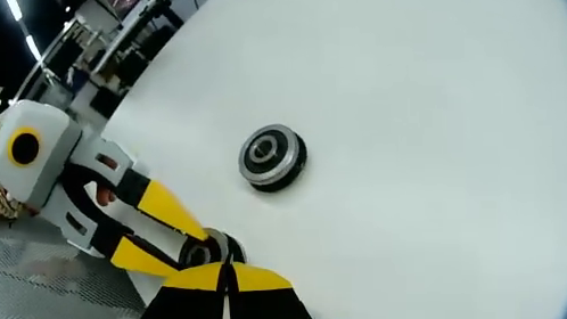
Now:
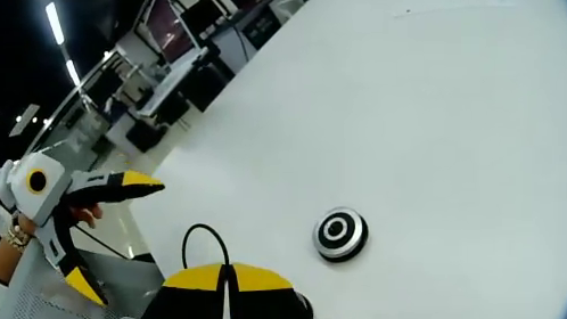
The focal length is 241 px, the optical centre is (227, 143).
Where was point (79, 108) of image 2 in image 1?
[42, 84]
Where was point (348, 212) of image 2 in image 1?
[281, 129]
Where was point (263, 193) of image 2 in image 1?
[196, 126]
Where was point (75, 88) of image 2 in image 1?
[37, 63]
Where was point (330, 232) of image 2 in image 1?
[257, 154]
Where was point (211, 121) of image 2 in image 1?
[157, 69]
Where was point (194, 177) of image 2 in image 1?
[136, 124]
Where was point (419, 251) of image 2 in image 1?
[374, 177]
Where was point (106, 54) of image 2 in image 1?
[66, 24]
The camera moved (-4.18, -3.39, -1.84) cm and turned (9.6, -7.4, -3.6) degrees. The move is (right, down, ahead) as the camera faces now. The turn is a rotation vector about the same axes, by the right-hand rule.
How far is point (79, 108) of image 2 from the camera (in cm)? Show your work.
Same point in image 1: (42, 84)
Lens distortion: too large to triangulate
Depth by eye: about 444.3 cm
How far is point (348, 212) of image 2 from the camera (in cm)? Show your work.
Same point in image 1: (281, 129)
Lens distortion: too large to triangulate
Depth by eye: about 16.3 cm
